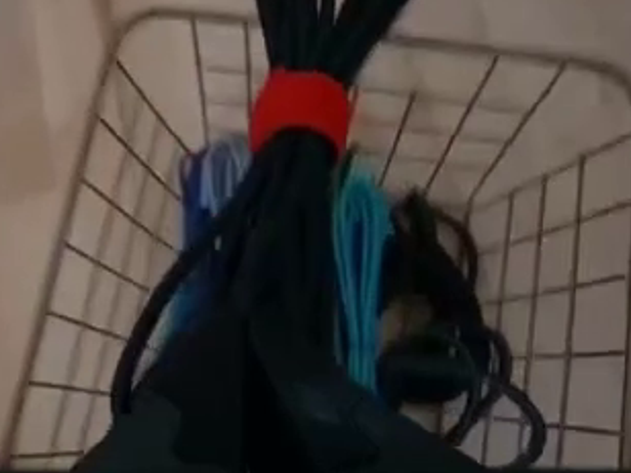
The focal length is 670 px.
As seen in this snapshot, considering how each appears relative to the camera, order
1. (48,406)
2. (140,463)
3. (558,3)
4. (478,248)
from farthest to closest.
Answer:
(558,3) > (478,248) > (48,406) > (140,463)

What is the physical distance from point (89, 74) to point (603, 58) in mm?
312

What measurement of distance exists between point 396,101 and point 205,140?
0.12m

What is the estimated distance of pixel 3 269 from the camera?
0.38 metres

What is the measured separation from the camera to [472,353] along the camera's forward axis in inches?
13.13

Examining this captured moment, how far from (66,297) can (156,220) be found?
0.233 feet

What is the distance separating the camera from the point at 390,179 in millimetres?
401

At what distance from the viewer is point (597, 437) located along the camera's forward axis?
0.37m

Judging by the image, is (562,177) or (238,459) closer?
(238,459)

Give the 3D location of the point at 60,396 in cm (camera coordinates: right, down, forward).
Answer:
(-14.5, 9.2, 36.0)

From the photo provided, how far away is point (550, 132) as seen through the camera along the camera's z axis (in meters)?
0.41

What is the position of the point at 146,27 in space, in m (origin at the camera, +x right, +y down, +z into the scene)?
(-0.110, -0.136, 0.419)

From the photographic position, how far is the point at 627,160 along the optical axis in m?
0.41

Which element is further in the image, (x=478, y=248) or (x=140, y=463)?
(x=478, y=248)

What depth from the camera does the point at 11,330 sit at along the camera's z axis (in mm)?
367

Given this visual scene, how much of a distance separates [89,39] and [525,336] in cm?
31.8

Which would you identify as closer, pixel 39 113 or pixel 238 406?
pixel 238 406

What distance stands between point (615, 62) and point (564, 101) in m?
0.04

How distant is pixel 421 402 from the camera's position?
335 millimetres

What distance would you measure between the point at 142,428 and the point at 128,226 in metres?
0.34

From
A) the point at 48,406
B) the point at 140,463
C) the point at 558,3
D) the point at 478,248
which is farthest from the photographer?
the point at 558,3

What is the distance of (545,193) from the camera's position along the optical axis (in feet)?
1.29

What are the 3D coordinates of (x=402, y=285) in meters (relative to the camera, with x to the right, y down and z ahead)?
(0.043, 0.025, 0.358)
